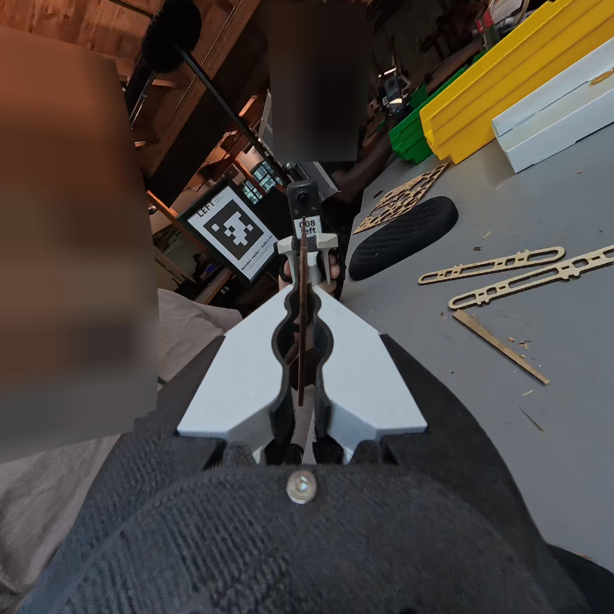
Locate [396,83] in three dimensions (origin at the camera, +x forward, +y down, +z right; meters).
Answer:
(1.080, -0.937, 0.375)

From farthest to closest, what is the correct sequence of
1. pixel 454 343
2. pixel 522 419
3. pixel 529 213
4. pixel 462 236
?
pixel 462 236 → pixel 529 213 → pixel 454 343 → pixel 522 419

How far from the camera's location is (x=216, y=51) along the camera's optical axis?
404.0 centimetres

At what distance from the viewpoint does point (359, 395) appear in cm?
7.3

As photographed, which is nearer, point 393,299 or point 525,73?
point 393,299

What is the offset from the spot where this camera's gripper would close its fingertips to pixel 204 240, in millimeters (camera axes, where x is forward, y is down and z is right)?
(653, -194, -320)

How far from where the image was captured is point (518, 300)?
0.21 meters

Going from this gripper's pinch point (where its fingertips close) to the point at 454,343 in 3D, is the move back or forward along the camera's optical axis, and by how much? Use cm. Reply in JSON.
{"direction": "forward", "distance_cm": 6.9}

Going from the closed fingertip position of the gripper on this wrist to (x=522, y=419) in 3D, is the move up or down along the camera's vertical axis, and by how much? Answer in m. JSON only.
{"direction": "down", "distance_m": 0.080}

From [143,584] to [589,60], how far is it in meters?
0.66

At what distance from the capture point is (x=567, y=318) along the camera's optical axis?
175 mm

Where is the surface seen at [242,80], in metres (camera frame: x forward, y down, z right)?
(4.424, -3.891, -1.107)

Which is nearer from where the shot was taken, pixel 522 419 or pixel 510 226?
pixel 522 419

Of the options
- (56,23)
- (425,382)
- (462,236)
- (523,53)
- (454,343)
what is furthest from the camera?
(56,23)

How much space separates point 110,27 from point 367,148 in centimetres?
398.8

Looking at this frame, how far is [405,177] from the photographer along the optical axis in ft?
2.36

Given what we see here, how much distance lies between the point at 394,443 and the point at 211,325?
414 millimetres

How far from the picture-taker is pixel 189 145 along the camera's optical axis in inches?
195.91

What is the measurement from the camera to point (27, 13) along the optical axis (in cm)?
229.1

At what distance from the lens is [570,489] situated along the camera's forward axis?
12.2 cm

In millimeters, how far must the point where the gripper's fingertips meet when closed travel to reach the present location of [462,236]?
272

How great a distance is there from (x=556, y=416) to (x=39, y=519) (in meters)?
0.38

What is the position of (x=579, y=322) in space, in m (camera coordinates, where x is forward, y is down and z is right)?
(0.168, 0.010, 0.178)

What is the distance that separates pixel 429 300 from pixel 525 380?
5.05 inches

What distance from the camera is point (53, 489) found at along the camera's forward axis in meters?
0.22
